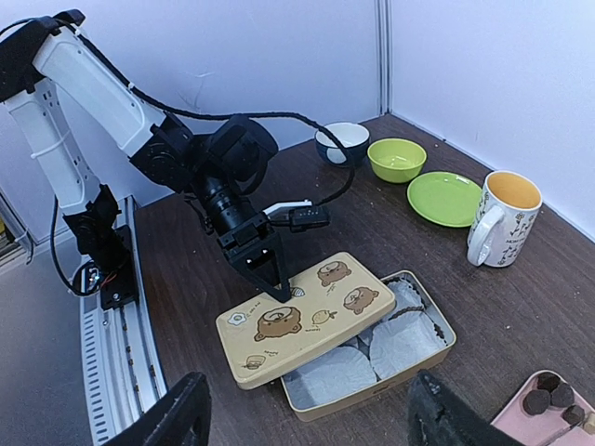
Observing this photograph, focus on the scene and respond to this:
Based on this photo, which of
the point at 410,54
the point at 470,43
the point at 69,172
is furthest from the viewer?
the point at 410,54

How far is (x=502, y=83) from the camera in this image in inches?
19.99

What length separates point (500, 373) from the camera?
0.295 m

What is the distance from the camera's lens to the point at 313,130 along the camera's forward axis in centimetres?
81.2

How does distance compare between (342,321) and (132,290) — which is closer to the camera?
(342,321)

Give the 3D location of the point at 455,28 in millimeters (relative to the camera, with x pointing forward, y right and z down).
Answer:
(542, 332, -418)

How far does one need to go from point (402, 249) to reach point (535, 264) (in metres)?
0.227

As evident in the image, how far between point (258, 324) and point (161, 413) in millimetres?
276

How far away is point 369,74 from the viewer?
0.798m

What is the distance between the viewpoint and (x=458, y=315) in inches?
14.42

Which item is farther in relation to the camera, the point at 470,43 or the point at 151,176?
the point at 470,43

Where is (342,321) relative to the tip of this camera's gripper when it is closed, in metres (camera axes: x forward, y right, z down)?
(0.217, 0.040, 0.049)

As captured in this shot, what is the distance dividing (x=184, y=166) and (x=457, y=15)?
24.60 inches

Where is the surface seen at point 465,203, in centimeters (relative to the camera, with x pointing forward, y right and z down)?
(51.3, 29.2, -3.2)

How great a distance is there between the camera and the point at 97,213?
397 mm

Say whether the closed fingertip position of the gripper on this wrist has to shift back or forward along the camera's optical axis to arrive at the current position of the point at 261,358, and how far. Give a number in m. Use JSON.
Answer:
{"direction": "forward", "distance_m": 0.205}

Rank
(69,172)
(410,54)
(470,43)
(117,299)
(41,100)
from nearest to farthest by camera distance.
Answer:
1. (41,100)
2. (69,172)
3. (117,299)
4. (470,43)
5. (410,54)

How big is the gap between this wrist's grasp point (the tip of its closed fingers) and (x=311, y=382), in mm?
264

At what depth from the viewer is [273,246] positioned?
35.0 centimetres

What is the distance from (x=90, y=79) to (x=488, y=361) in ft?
1.854

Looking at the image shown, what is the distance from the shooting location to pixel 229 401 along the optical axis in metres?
0.319

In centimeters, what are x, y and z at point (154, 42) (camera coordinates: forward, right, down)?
(50.7, -29.0, -35.2)

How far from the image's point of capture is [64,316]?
419mm

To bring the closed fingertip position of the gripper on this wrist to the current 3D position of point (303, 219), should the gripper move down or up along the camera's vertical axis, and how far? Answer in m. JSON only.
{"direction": "up", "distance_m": 0.056}

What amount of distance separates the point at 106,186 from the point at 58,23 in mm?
261

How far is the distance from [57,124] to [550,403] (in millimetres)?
691

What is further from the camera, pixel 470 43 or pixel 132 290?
pixel 470 43
